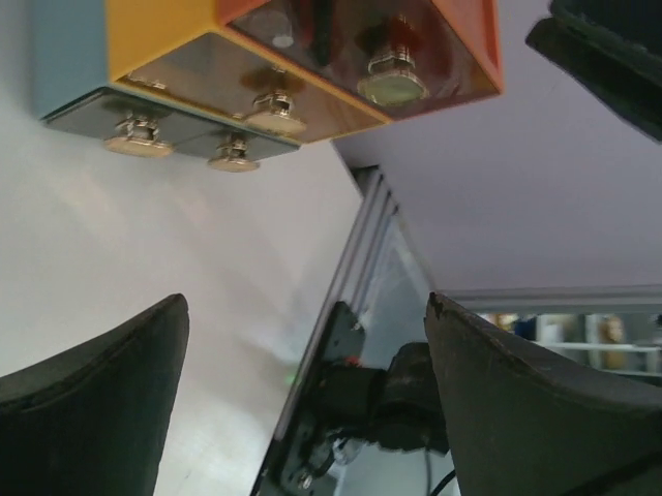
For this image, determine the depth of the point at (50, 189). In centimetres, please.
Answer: In camera coordinates, the point at (50, 189) has a depth of 24.8 centimetres.
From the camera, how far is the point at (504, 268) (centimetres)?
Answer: The point at (504, 268) appears at a camera distance of 70.1 centimetres.
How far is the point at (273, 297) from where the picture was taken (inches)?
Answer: The camera sees the point at (273, 297) at a depth of 16.2 inches.
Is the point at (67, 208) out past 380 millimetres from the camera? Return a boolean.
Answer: False
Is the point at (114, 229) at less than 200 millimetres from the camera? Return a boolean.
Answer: False
